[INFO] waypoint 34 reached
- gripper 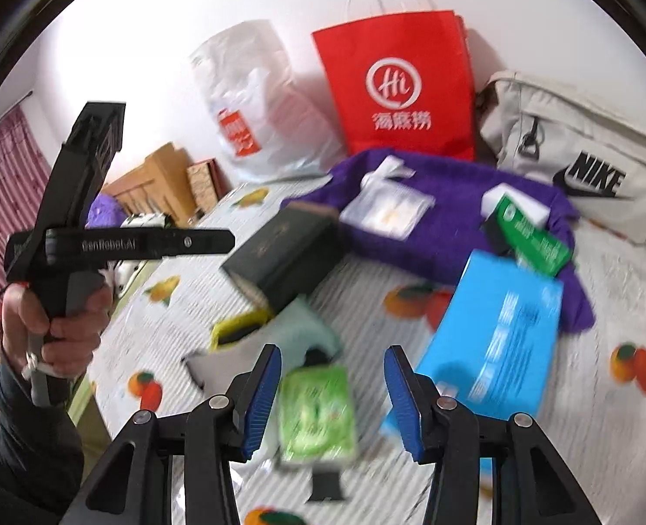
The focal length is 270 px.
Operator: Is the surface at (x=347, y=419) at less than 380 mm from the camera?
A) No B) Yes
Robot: B
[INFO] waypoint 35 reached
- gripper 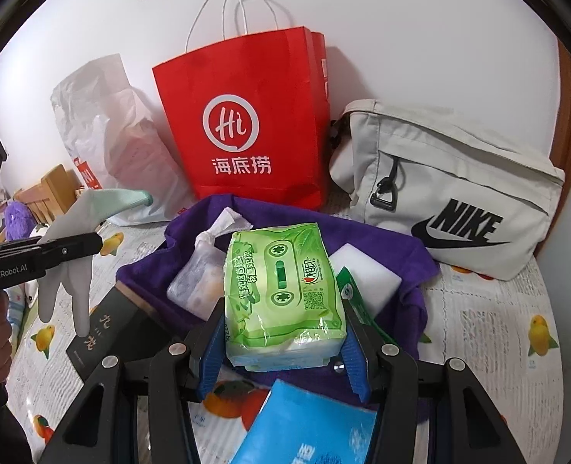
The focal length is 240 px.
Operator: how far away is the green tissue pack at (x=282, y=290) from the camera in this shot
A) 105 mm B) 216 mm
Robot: A
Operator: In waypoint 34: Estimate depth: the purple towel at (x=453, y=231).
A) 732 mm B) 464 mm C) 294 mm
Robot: C
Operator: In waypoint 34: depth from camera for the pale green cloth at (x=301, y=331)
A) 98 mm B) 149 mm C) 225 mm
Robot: C
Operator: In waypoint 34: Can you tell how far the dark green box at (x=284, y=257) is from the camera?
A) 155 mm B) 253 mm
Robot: B
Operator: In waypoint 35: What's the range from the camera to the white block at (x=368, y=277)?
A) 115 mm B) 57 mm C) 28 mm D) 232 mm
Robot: D
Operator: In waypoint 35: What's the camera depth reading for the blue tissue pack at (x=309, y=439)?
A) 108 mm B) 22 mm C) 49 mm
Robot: A
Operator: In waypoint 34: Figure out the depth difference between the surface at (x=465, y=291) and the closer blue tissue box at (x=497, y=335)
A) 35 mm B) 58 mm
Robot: A
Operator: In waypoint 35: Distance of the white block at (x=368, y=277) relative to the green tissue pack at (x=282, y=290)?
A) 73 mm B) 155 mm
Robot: B
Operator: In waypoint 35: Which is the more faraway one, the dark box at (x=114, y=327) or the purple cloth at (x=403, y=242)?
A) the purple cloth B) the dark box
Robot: A
